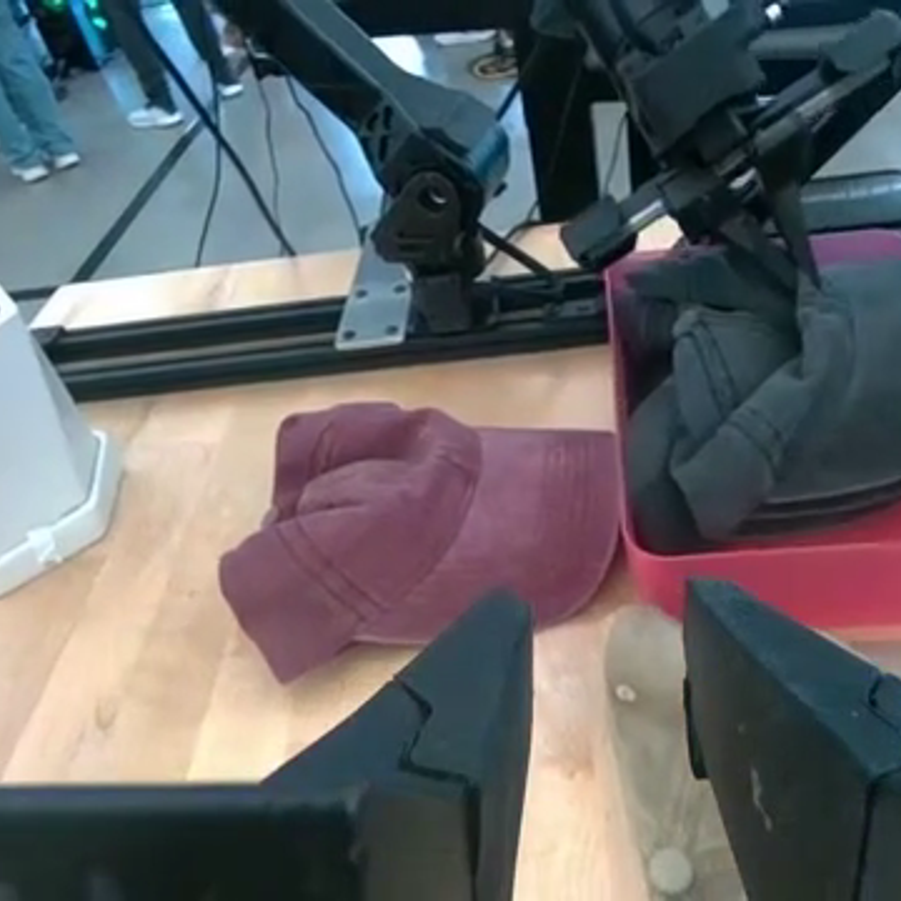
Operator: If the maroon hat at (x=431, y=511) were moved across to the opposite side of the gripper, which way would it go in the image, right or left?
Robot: right
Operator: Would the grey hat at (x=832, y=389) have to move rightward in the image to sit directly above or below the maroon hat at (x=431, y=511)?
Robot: no
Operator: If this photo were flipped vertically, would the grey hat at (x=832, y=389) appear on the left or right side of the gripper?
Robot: right
